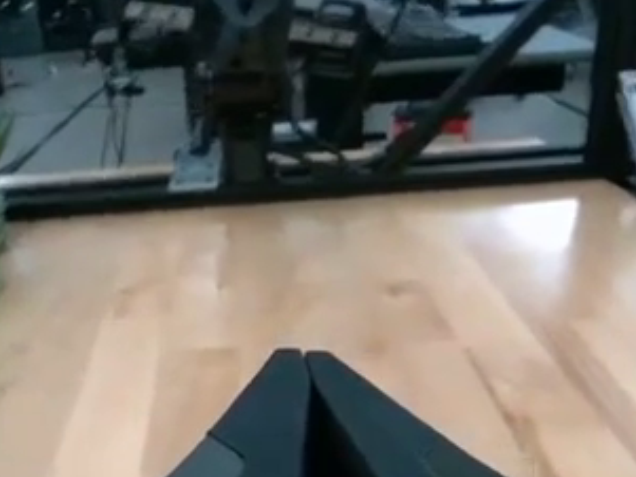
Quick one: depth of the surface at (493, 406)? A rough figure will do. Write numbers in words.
Thirty-seven centimetres
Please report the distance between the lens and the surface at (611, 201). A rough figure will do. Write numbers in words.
Sixty-seven centimetres
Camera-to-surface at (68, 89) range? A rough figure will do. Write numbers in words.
Four hundred forty centimetres
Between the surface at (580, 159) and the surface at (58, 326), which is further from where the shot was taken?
The surface at (580, 159)
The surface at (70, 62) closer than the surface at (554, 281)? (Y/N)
N
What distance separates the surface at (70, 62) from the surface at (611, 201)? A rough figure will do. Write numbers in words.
Four hundred forty-nine centimetres
